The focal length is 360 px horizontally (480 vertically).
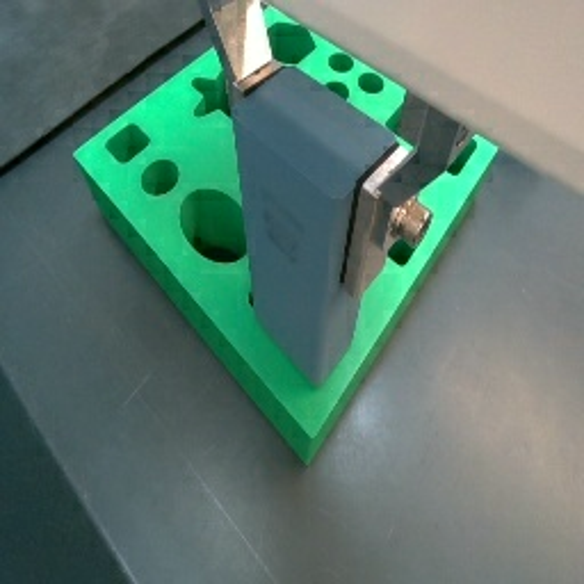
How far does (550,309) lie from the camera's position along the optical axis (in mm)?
263

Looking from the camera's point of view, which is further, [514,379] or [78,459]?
[514,379]

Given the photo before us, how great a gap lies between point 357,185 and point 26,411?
0.789 feet

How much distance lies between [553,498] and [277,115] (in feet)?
0.759

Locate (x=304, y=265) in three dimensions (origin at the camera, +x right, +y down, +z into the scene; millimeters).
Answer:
(7, -8, 133)

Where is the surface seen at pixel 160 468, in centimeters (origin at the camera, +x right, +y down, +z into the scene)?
(-7.6, 8.0, 21.7)

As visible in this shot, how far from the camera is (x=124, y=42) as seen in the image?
1.193ft

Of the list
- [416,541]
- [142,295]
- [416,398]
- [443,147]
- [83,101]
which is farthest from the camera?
[83,101]

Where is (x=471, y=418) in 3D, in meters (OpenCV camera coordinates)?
(0.121, 0.060, 0.230)

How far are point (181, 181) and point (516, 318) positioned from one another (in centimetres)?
25.3

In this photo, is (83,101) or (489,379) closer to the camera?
(489,379)

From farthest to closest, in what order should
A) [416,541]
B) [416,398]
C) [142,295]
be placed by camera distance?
[142,295], [416,398], [416,541]

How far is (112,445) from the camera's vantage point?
0.223 metres

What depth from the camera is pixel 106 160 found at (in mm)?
254

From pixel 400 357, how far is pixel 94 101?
13.56 inches

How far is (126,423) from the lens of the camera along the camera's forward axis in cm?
22.8

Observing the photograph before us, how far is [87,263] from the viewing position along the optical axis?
0.912 ft

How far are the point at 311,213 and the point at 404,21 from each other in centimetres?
5.5

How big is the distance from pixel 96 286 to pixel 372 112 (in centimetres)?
23.4

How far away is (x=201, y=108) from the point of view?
0.940 ft

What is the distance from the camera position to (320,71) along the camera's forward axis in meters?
0.297

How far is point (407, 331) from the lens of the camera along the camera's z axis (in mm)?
255

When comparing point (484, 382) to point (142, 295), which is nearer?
point (484, 382)
